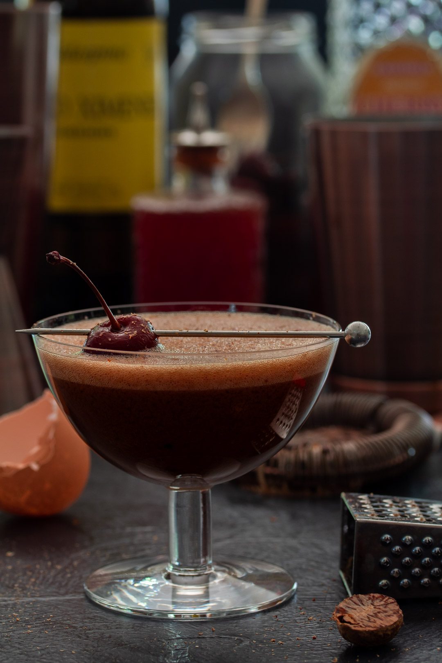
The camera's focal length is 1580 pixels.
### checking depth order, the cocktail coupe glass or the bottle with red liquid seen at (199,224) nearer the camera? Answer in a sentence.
That would be the cocktail coupe glass.

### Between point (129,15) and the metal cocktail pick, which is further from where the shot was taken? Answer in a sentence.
It's point (129,15).

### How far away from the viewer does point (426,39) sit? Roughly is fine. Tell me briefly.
Around 33 inches.

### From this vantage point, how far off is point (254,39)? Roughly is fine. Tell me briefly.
About 33 inches.

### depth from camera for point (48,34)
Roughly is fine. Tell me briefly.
Maybe 30 inches.

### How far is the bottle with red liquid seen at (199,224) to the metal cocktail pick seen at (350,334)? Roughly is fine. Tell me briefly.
Around 10 inches, point to point.

